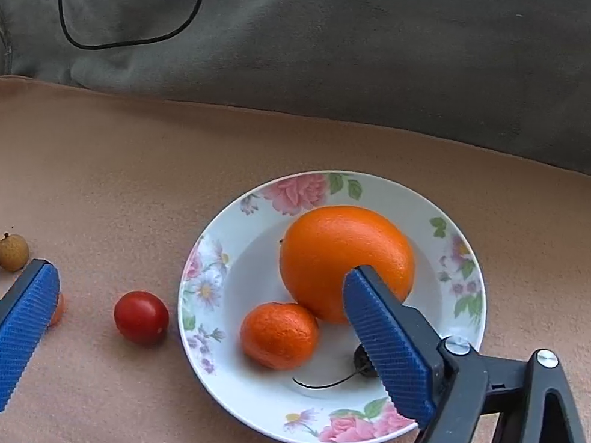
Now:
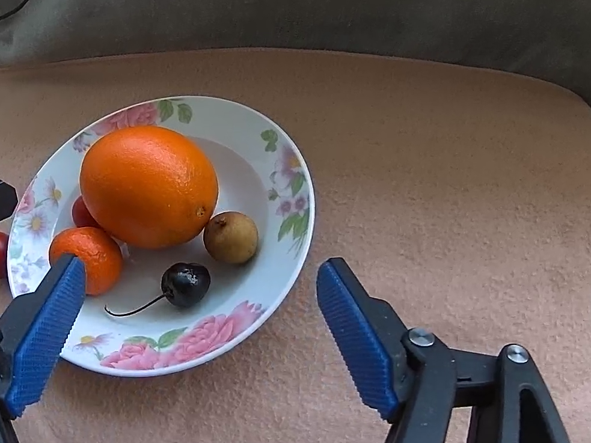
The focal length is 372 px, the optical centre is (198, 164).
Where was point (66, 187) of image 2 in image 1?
[233, 251]
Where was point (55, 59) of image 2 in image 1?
[178, 98]
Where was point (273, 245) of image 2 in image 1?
[451, 321]
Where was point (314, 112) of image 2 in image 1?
[454, 201]
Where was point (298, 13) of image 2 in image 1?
[447, 107]
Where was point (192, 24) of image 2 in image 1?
[350, 98]
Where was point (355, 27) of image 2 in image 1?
[486, 126]
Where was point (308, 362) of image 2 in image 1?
hidden
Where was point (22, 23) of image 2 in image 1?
[148, 52]
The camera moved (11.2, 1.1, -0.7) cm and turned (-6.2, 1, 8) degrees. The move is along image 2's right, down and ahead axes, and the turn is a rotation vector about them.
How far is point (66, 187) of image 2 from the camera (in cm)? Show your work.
Same point in image 1: (233, 251)
Lens distortion: too large to triangulate
Depth ≈ 23.7 cm
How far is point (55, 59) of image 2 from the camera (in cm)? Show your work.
Same point in image 1: (178, 98)
Lens distortion: too large to triangulate
Depth ≈ 35.3 cm
